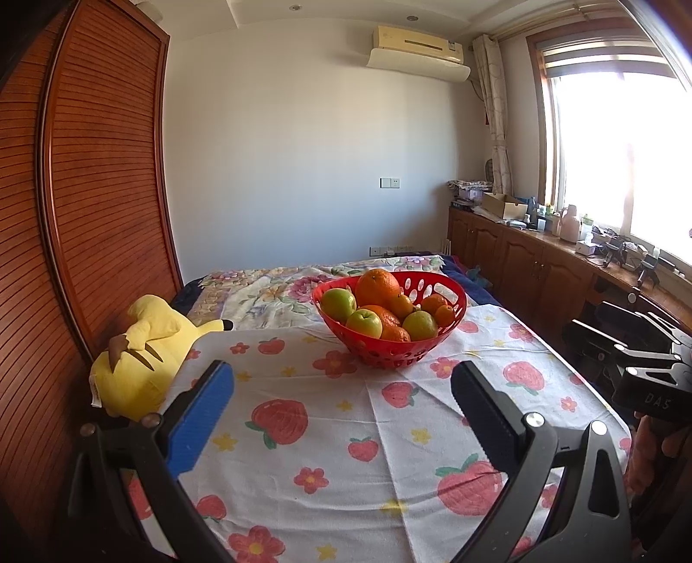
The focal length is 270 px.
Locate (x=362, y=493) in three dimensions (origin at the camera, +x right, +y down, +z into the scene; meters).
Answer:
(0.020, 0.211, 0.213)

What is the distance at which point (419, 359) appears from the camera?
400mm

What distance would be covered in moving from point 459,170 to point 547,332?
5.316 feet

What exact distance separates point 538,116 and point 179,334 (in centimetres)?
248.6

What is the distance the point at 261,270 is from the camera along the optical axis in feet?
4.82

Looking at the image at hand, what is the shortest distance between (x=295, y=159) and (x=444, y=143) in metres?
1.31

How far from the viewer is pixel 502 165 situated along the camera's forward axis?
5.683 feet

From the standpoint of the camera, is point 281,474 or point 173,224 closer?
point 281,474

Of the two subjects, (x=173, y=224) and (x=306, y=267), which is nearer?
(x=306, y=267)

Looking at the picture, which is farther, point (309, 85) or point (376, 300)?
point (309, 85)

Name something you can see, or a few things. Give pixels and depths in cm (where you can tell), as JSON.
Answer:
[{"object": "plush toy", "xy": [138, 368], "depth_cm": 43.8}, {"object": "cloth", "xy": [346, 433], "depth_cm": 29.0}, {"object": "basket", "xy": [450, 303]}]

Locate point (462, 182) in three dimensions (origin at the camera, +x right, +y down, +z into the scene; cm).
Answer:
(101.6, -90.2, 198.8)

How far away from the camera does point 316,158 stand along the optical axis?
76.31 inches

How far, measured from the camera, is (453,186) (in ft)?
6.90

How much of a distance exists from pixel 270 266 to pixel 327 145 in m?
1.13

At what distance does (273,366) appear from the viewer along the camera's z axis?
1.330ft

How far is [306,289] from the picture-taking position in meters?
1.28

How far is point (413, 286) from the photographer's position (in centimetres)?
50.4
